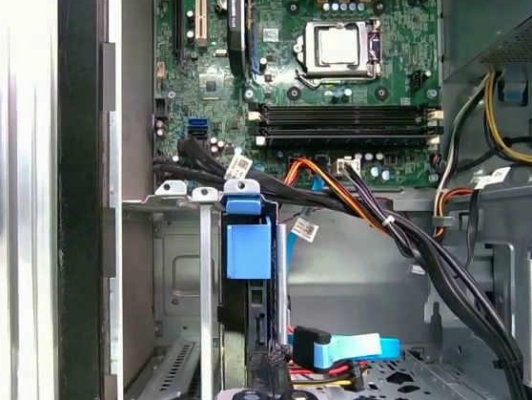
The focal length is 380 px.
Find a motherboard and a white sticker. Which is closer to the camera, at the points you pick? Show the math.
Motherboard: at (276, 76), depth ≈ 32.3 cm
White sticker: at (305, 229), depth ≈ 28.4 cm
Comparison: 28.4 < 32.3
Closer: white sticker
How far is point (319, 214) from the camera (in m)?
0.338
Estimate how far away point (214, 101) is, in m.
0.323
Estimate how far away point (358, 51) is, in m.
0.319
